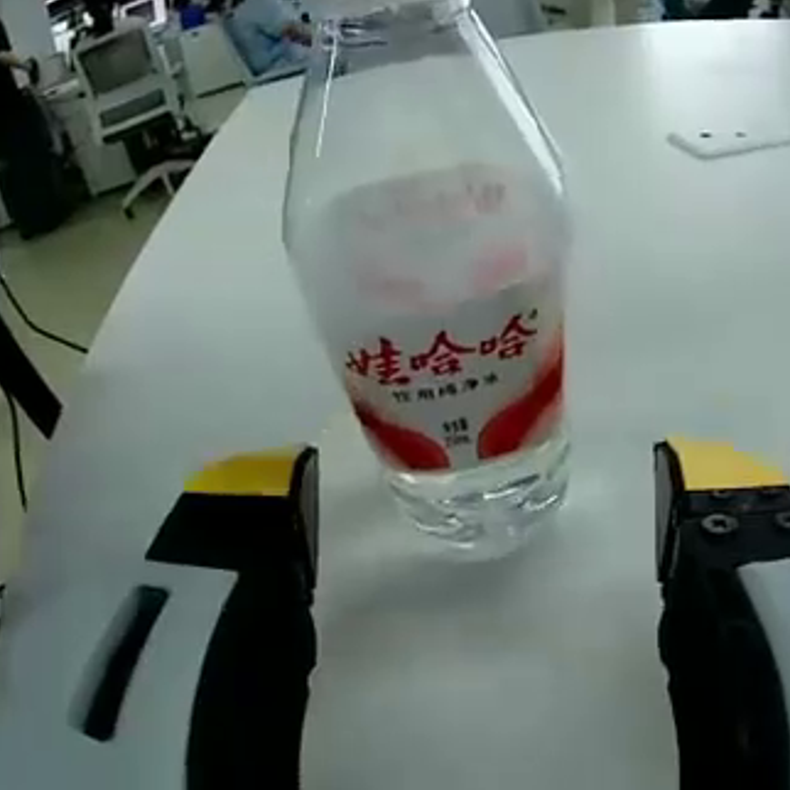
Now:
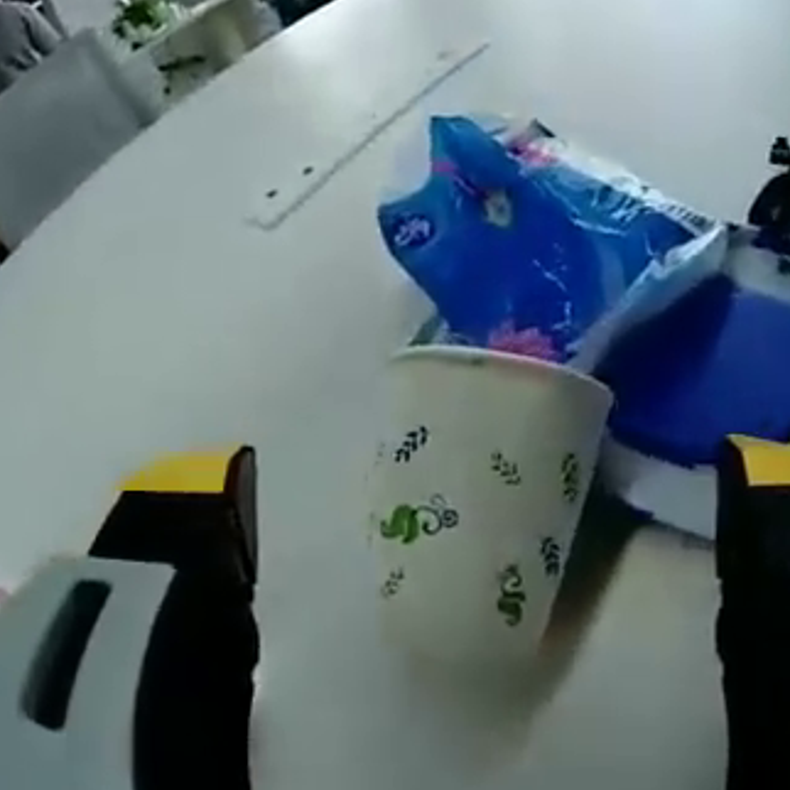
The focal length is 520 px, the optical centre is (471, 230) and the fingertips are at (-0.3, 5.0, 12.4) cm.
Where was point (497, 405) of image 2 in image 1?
out of view
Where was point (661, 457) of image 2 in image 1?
out of view
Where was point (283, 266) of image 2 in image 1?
[717, 197]
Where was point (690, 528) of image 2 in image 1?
out of view
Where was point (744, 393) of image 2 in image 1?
out of view
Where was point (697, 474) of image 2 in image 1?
out of view
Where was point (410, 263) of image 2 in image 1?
out of view
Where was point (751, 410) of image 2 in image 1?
out of view
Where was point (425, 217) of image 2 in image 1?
out of view
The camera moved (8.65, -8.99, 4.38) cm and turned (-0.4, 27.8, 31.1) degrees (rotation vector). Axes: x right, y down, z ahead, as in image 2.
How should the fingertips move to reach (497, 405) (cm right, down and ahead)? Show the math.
Same point in image 1: out of view, so can't triangulate
Estimated depth ≈ 11.9 cm
Right of the camera ≈ 0.6 cm
Down from the camera ≈ 4.2 cm
Offset = (right, down, depth) − fingertips = (0.6, 4.2, 11.9) − (-0.3, 5.0, 12.4) = (0.9, -0.8, -0.5) cm
Is that point where the fingertips would close? yes
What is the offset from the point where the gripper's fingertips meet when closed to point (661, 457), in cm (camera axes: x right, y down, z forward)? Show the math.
Same point in image 1: out of view, so can't triangulate
Estimated depth ≈ 15.3 cm
Right of the camera ≈ 6.3 cm
Down from the camera ≈ 7.6 cm
Offset = (right, down, depth) − fingertips = (6.3, 7.6, 15.3) − (-0.3, 5.0, 12.4) = (6.6, 2.6, 2.9) cm
Is that point where the fingertips would close? no
